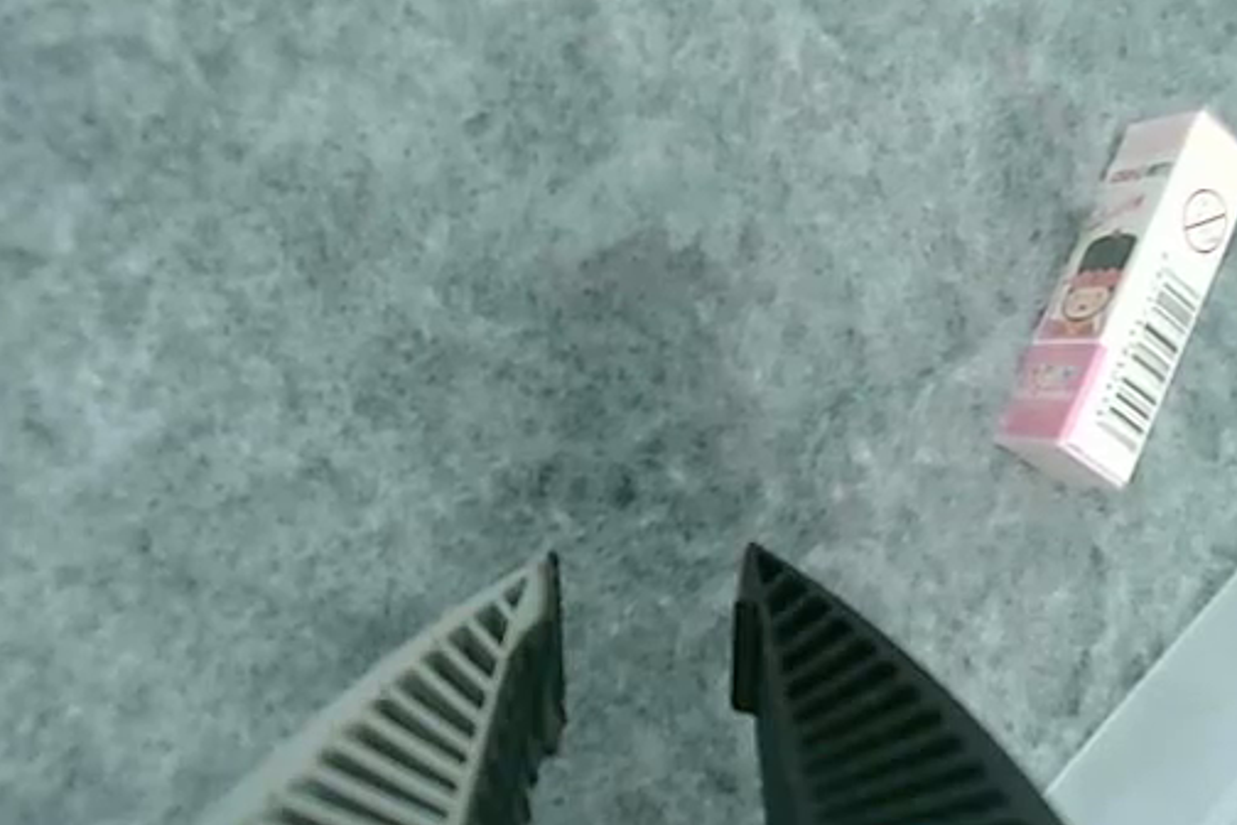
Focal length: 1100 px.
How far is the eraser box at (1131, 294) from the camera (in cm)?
20.1
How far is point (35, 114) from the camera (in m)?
0.14
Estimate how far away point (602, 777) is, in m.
0.17
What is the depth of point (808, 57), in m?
0.18
